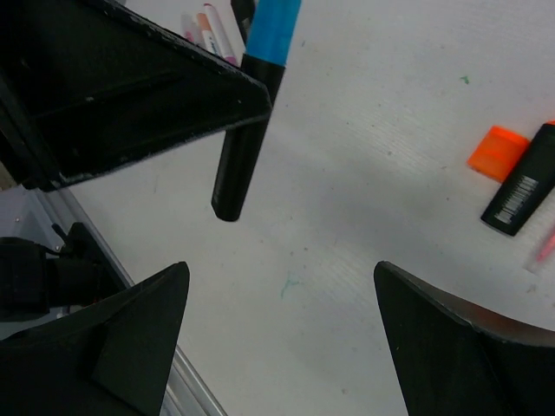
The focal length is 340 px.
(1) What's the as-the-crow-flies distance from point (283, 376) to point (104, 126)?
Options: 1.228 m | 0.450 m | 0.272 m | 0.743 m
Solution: 0.272 m
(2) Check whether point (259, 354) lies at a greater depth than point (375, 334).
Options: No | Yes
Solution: Yes
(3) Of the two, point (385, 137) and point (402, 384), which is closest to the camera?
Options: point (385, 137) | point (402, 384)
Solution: point (402, 384)
